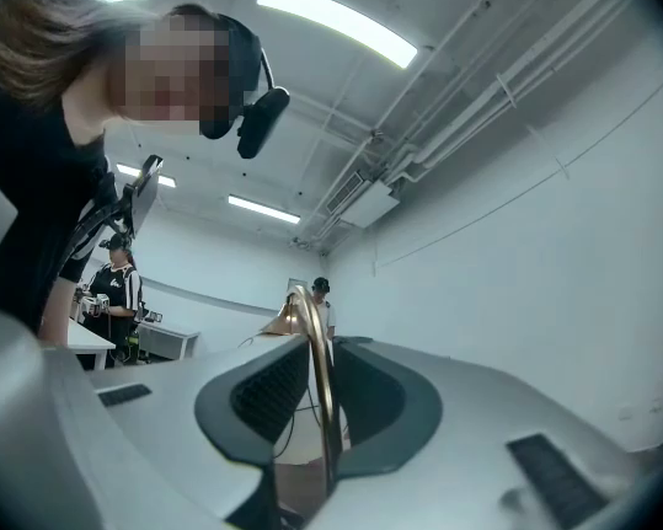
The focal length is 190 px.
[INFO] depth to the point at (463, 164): 1.72 m
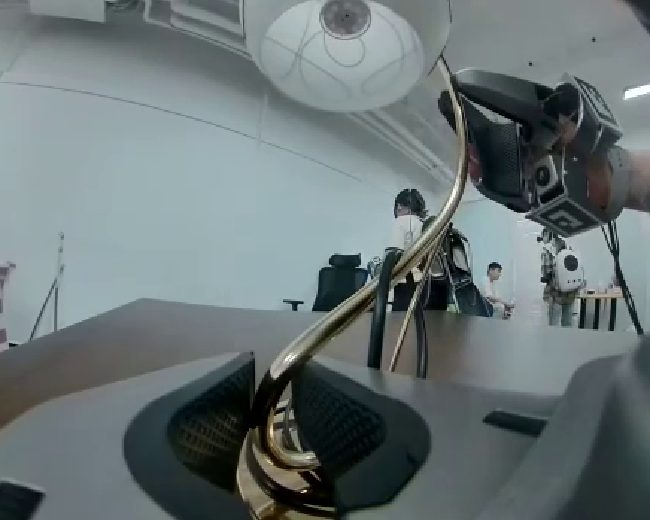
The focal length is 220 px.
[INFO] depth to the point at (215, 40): 1.22 m
